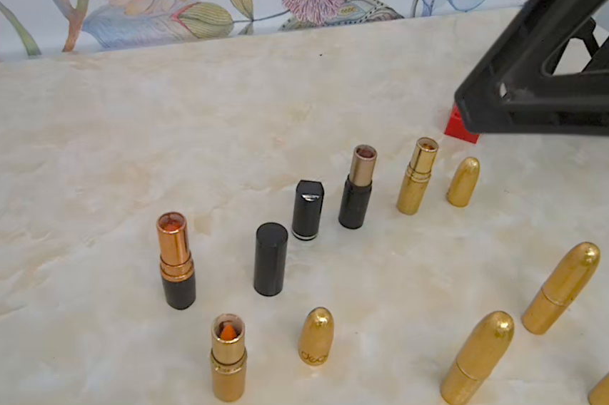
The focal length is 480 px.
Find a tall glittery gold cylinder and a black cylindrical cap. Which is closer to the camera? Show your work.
Tall glittery gold cylinder: pixel (423, 157), depth ≈ 35.7 cm
Black cylindrical cap: pixel (270, 237), depth ≈ 29.5 cm
Compare the depths: 29.5 < 35.7
Answer: black cylindrical cap
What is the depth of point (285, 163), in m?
0.414
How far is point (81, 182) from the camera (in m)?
0.372
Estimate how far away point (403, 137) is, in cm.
45.9
